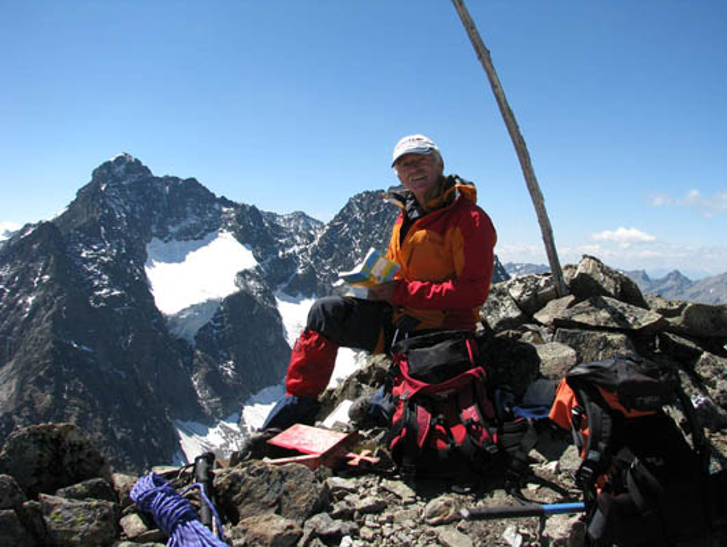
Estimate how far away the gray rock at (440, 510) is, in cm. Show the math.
Opposite edges: (423, 509), (460, 509)
Real size ~ 29.5 cm
Size in the image = 460 - 423 = 37 px
Focal length ~ 470 px
Depth = focal length * real size / size in the image = 470 * 29.5 / 37 = 374.7 cm
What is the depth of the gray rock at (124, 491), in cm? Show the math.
Opposite edges: (124, 473), (124, 506)
Real size ~ 30.3 cm
Size in the image = 506 - 473 = 33 px
Depth = focal length * real size / size in the image = 470 * 30.3 / 33 = 431.5 cm
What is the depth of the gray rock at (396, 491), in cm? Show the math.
Opposite edges: (383, 479), (416, 501)
Real size ~ 35.1 cm
Size in the image = sqrt((416 - 383)**2 + (501 - 479)**2) = 40 px
Depth = focal length * real size / size in the image = 470 * 35.1 / 40 = 412.4 cm
